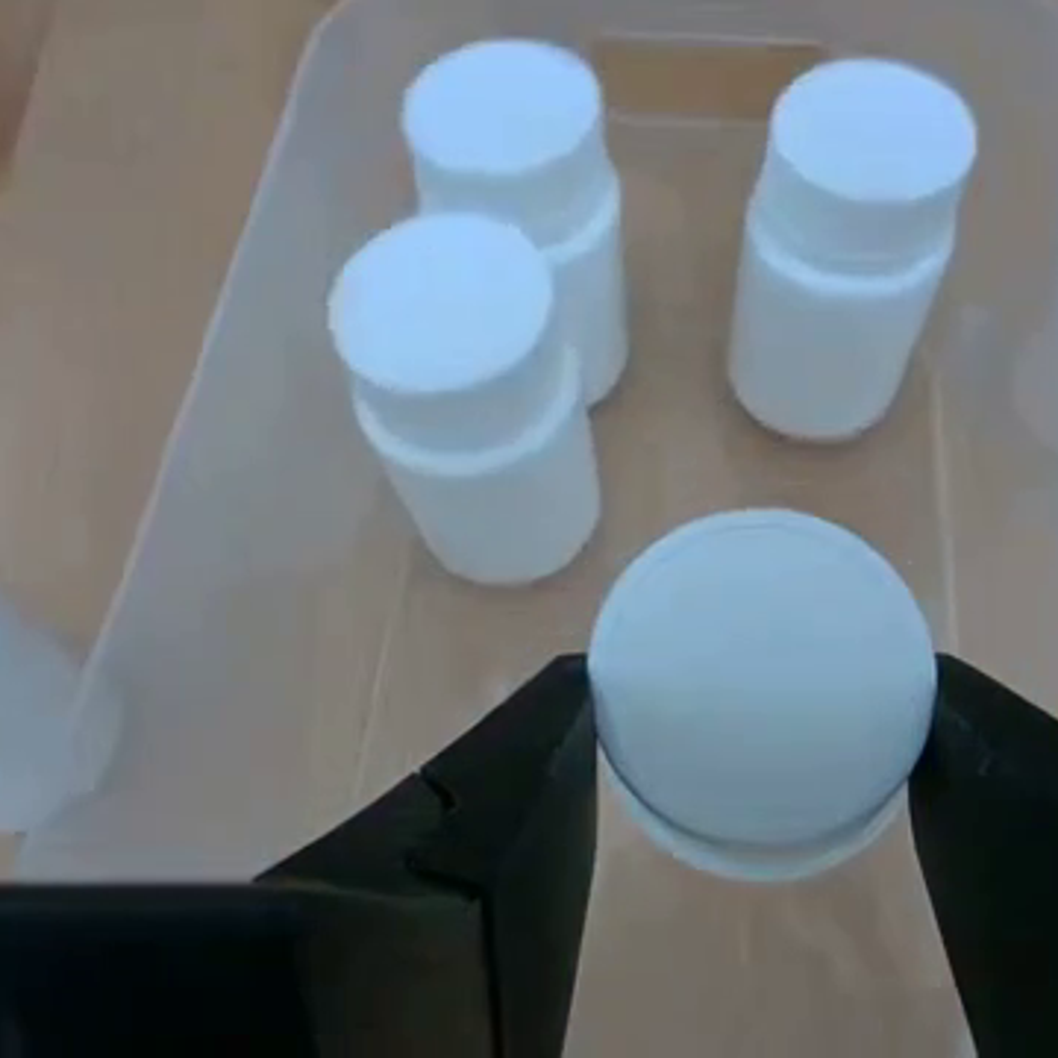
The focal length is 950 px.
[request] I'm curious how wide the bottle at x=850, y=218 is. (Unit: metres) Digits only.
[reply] 0.038
